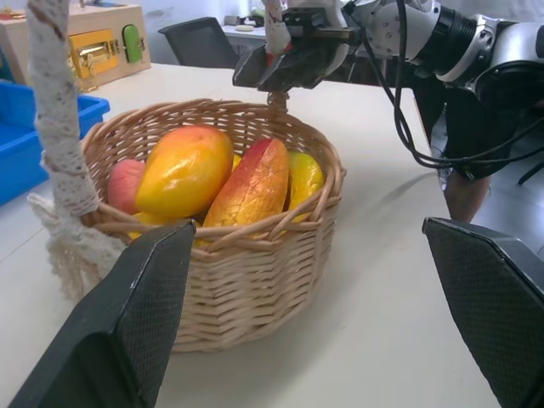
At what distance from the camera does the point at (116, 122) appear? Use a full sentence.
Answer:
The photo places the point at (116, 122) at a depth of 26.5 cm.
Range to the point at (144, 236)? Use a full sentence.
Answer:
The distance from the camera to the point at (144, 236) comes out to 8.2 cm.
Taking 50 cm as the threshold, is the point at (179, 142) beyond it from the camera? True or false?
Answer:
false
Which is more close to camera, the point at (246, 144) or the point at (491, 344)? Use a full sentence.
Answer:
Of the point at (491, 344) and the point at (246, 144), the one nearer the lens is the point at (491, 344).
